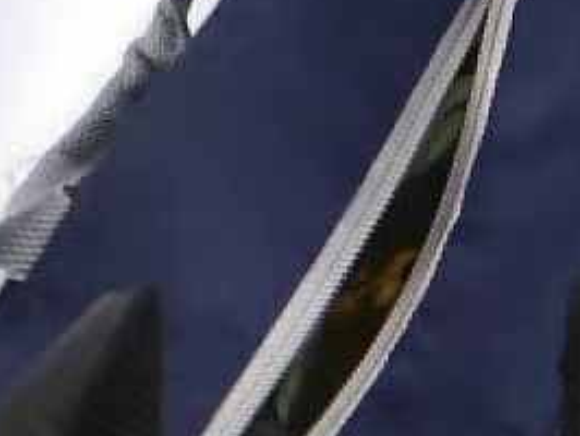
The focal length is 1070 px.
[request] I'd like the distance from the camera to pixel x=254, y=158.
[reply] The depth is 23 cm.
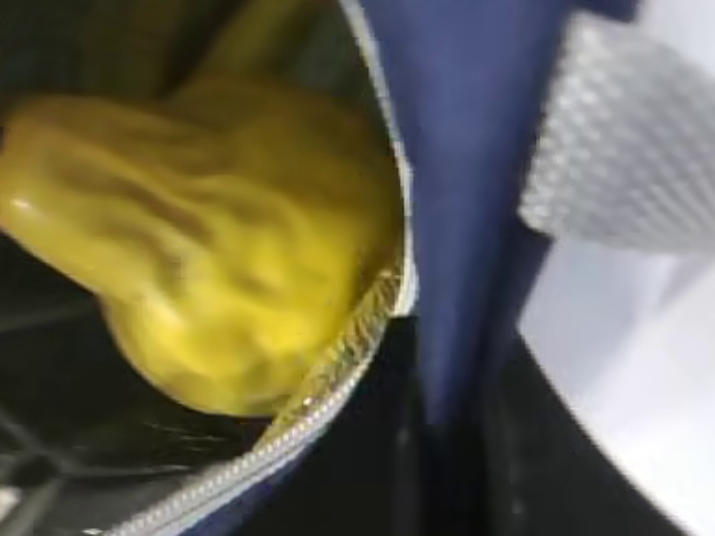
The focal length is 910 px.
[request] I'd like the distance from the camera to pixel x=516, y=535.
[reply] The depth is 7 cm.
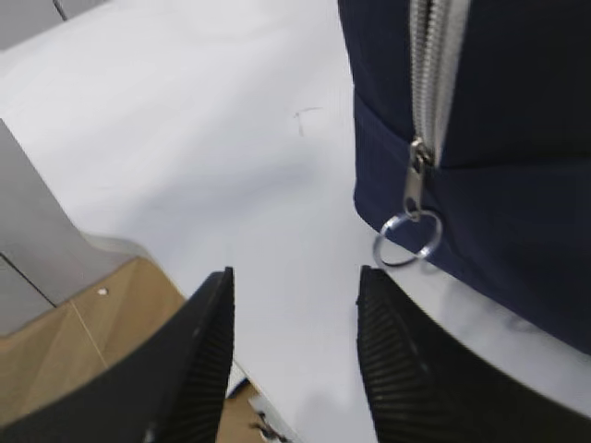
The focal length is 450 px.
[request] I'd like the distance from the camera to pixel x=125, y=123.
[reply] The depth is 39 cm.
